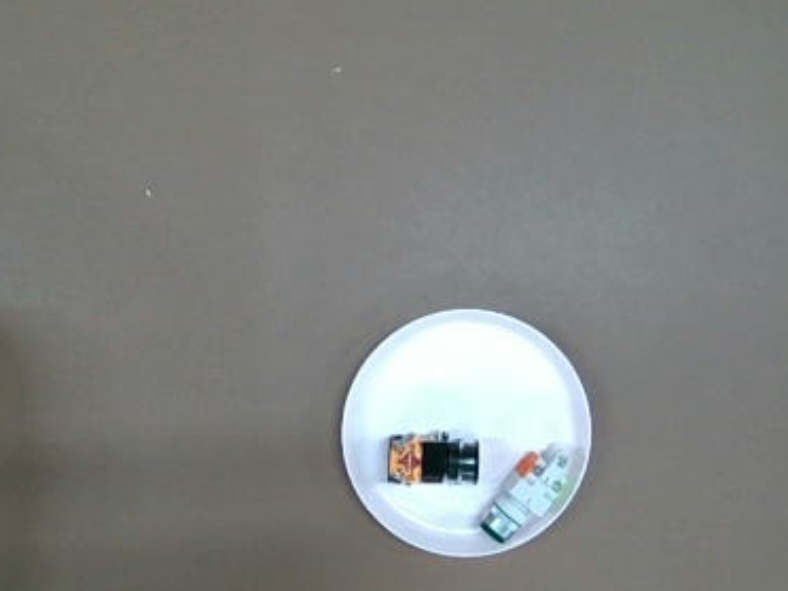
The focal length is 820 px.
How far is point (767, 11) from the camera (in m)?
0.595
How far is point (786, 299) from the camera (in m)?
0.613
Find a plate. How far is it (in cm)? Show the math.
Pixel: (469, 373)
Opposite edges: (342, 433), (589, 433)
Apparent size = 589 − 342 = 247 px
Physical size ≈ 18.5 cm
Depth = focal length × physical size / apparent size = 820 × 18.5 / 247 = 61.4 cm
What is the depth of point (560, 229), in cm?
61.2
